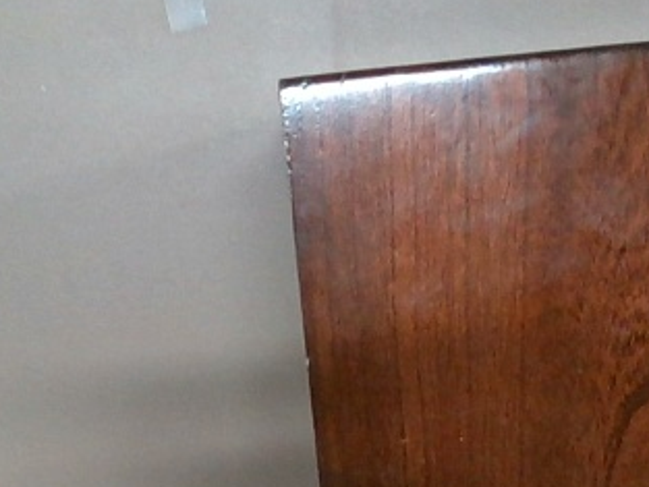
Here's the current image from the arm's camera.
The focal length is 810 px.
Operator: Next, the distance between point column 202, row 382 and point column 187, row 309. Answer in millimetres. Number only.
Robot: 51
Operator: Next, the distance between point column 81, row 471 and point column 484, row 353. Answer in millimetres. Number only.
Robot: 333
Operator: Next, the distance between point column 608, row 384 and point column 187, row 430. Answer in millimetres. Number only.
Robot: 302
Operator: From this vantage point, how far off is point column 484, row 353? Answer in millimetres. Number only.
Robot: 330
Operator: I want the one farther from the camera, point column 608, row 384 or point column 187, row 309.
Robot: point column 187, row 309
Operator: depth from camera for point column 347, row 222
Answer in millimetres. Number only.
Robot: 323
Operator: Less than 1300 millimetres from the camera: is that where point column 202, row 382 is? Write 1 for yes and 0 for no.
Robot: 1
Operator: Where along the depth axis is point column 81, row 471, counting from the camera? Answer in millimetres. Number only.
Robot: 538
